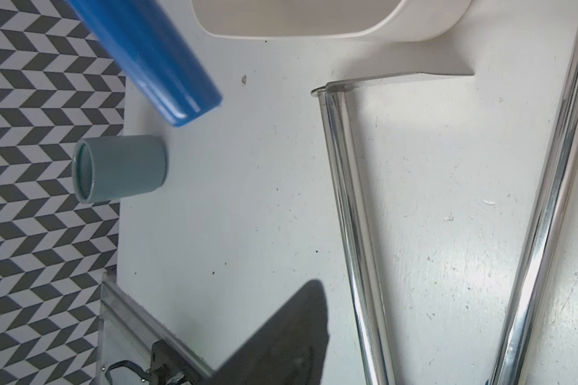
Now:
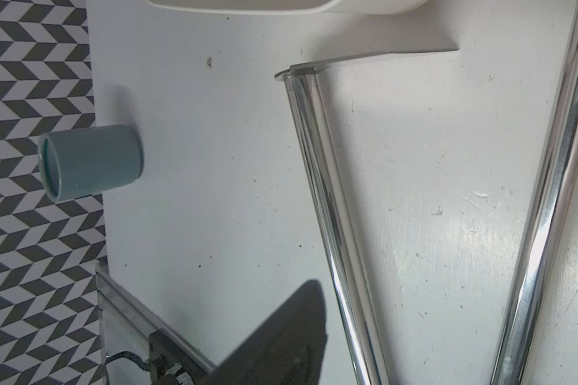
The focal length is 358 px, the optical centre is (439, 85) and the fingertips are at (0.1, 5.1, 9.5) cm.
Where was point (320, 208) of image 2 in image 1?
[341, 212]
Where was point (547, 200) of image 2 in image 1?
[547, 206]
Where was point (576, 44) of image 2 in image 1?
[573, 75]
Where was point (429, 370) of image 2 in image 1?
[434, 370]
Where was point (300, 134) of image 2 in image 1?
[328, 144]
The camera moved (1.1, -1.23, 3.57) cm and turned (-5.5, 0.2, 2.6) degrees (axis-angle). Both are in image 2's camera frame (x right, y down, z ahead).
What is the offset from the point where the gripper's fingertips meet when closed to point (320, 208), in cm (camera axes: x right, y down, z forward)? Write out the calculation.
In image 1: (341, 212)
Lens distortion: small
Corrected for the turn = (341, 212) rotated by (5.5, -0.2, -2.6) degrees = (347, 179)
Disparity in y = 179 - 208 = -29 px
Pixels from centre = 179 - 85 = 94 px
Depth = (focal length · move down - pixels from centre · move ahead) / disparity = (358 · (-1.23) - 94 · 3.57) / (-29) = (-440.34 - 335.58) / (-29) = -775.92 / (-29) = 26.8 cm
Right of the camera ≈ -9.0 cm
Down from the camera ≈ 8.7 cm
From the fingertips = (right, down, depth) - fingertips = (-9.0, 8.7, 26.8) - (0.1, 5.1, 9.5) = (-9.1, 3.6, 17.3) cm
Is that point where the fingertips would close? no
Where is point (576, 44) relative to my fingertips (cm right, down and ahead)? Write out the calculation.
In image 1: (573, 75)
Lens distortion: small, but non-square pixels can throw off triangulation
Estimated depth ≈ 17.4 cm
Right of the camera ≈ 6.7 cm
Down from the camera ≈ -1.8 cm
From the fingertips = (right, down, depth) - fingertips = (6.7, -1.8, 17.4) - (0.1, 5.1, 9.5) = (6.6, -6.9, 7.9) cm
Is that point where the fingertips would close? no
